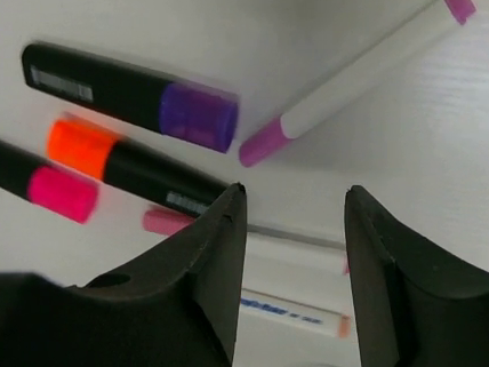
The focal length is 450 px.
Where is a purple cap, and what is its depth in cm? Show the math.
Position in the image: (198, 113)
Edge pixels: (162, 103), (236, 126)
Size in pixels = √((236 - 162)² + (126 - 103)²) = 77 px
Real size ≈ 3.4 cm
Depth = focal length × real size / size in pixels = 450 × 3.4 / 77 = 19.9 cm
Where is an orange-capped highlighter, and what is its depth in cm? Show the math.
Position in the image: (79, 144)
Edge pixels: (124, 190), (143, 147)
Size in pixels = √((143 - 124)² + (190 - 147)²) = 47 px
Real size ≈ 2.5 cm
Depth = focal length × real size / size in pixels = 450 × 2.5 / 47 = 23.9 cm
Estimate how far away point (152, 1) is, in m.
0.189
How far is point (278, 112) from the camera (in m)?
0.206
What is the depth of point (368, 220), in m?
0.107
